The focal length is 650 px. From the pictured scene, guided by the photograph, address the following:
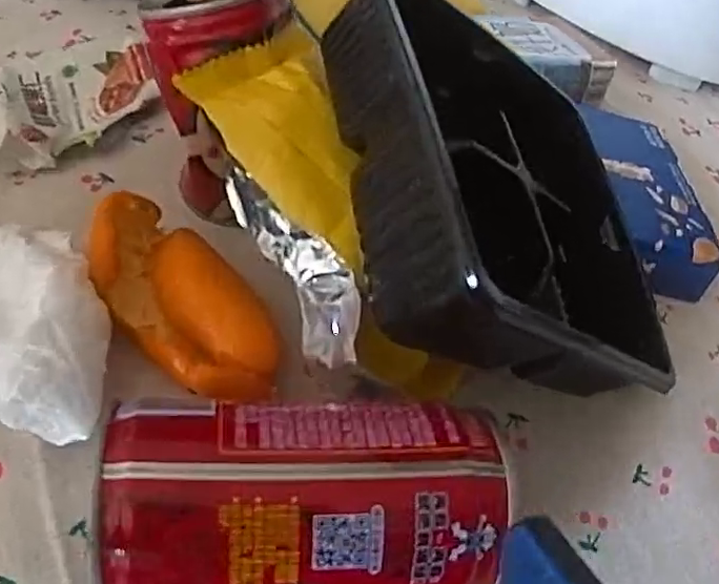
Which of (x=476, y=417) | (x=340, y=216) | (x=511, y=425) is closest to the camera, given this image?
(x=476, y=417)

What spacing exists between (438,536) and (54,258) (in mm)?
125

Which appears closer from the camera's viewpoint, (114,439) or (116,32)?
(114,439)

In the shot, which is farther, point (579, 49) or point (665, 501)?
point (579, 49)

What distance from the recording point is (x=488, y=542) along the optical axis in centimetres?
12.0

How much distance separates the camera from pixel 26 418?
140 mm

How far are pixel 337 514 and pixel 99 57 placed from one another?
237 millimetres

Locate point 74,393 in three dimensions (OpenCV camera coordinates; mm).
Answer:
(-69, 25, 146)

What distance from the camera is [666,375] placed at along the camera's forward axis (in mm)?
177

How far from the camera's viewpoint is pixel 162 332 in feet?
0.57

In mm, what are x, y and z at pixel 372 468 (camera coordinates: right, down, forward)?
(3, 33, 120)

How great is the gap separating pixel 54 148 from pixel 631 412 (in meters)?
0.23

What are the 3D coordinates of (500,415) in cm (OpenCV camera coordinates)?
(4.4, 3.7, 19.2)

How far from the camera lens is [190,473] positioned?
11.3cm

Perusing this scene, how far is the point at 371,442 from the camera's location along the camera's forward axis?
125 mm

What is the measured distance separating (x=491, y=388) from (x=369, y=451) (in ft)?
0.28

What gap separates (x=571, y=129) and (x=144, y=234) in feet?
0.50

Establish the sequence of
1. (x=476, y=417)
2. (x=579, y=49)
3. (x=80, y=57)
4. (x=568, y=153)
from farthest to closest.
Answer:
1. (x=579, y=49)
2. (x=80, y=57)
3. (x=568, y=153)
4. (x=476, y=417)

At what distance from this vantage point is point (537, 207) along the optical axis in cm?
17.3

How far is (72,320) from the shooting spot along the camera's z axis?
152mm

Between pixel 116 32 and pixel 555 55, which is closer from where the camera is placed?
pixel 555 55

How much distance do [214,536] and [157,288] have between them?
90 mm

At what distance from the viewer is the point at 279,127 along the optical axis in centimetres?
16.8
